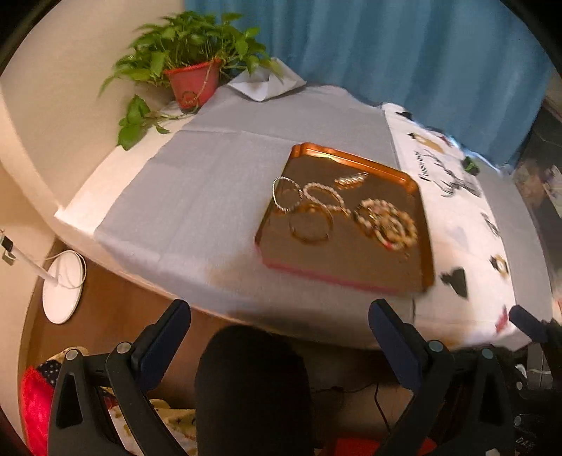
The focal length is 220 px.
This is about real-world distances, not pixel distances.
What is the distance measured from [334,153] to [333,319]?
0.298 meters

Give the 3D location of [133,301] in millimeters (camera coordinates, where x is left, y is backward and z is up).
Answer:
(598, -715, -260)

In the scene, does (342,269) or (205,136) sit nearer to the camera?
(342,269)

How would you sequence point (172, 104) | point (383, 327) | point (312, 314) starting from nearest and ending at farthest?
point (383, 327), point (312, 314), point (172, 104)

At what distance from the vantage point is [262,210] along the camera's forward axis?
311 mm

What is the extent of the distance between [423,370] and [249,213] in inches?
11.15

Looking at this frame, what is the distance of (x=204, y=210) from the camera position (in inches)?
12.04

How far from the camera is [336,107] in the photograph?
0.536 metres

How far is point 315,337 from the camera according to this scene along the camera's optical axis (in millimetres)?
266

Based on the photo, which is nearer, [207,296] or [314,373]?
[207,296]

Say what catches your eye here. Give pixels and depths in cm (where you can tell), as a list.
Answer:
- potted plant [191,82]: 39.7 cm
- copper tray [350,158]: 37.9 cm
- folded white cloth [267,84]: 49.2 cm
- coiled bead necklace [386,223]
- pearl bracelet [321,194]
- pearl hair clip [351,179]: 35.2 cm

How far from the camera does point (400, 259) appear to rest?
276mm

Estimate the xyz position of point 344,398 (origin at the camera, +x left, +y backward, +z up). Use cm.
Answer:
(-23.8, -60.9, -59.0)

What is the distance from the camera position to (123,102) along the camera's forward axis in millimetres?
366

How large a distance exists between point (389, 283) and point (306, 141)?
1.044 feet

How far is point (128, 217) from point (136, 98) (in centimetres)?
35.9

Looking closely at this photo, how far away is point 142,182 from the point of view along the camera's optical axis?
340 mm

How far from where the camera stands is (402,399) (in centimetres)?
58.3
